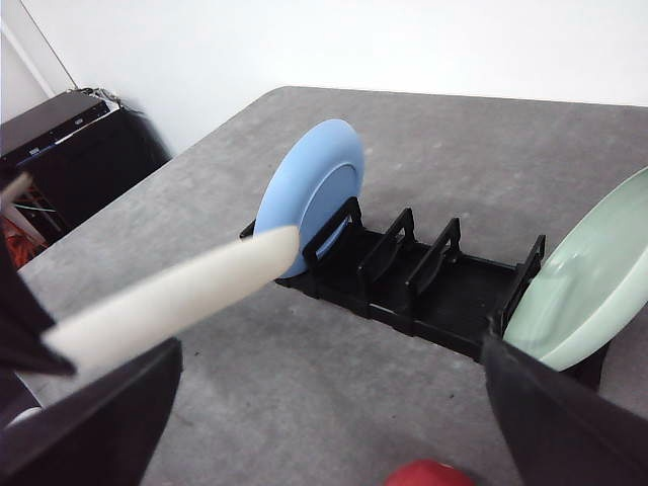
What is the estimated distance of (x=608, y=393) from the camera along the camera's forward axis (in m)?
0.39

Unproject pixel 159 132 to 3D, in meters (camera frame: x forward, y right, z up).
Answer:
(1.698, -0.640, 0.406)

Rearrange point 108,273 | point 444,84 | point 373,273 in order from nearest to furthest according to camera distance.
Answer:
point 373,273 → point 108,273 → point 444,84

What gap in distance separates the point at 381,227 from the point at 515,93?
35.9cm

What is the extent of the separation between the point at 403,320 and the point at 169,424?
0.27 meters

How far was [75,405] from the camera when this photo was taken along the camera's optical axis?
87mm

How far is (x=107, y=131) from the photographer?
1662 millimetres

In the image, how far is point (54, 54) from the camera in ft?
5.92

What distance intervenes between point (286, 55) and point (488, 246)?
0.71 metres

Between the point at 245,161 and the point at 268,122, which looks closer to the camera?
the point at 245,161

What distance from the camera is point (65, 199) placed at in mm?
1642

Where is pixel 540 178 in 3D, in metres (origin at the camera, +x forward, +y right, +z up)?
(0.608, 0.274, 0.084)

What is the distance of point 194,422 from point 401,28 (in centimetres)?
71.1

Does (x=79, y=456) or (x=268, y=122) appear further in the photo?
(x=268, y=122)

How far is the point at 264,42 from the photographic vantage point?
104.3 centimetres

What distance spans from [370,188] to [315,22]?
43.0cm

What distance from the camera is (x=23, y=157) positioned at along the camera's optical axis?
155.7 centimetres

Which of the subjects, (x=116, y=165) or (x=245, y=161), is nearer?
(x=245, y=161)

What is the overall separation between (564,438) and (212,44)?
1250 mm

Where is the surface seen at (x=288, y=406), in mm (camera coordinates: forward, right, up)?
(459, -45, -165)

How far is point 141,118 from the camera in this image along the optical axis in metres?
1.73

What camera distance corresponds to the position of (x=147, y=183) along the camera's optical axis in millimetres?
929

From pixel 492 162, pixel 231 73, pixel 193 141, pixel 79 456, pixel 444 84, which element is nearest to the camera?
pixel 79 456
